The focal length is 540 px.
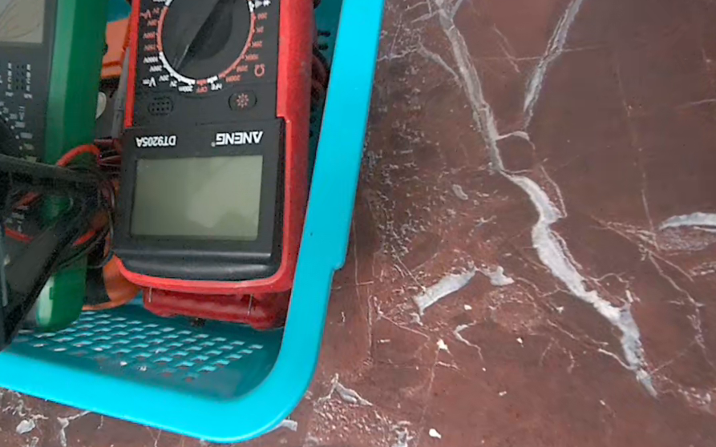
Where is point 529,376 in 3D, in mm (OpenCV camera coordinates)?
(81, 69, 272)

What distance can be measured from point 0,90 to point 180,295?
11.8 centimetres

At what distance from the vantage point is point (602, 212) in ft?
0.937

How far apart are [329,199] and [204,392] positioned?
0.081m

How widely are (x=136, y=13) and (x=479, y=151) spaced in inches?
7.39

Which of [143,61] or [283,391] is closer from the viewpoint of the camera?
[283,391]

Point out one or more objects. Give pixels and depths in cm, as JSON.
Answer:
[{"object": "teal basket", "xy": [348, 78], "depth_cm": 21.0}]

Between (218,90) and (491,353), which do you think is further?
(491,353)

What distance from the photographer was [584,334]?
27.3 centimetres

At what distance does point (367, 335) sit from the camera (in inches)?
11.41

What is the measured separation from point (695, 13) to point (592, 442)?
0.212 metres

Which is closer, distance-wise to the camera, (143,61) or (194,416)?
(194,416)

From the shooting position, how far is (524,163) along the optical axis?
298 mm

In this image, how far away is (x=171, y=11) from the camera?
237 mm

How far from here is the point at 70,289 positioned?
237mm

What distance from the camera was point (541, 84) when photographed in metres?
0.307

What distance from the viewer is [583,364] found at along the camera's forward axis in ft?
0.885

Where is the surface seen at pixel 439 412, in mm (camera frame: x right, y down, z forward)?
(39, 88, 275)
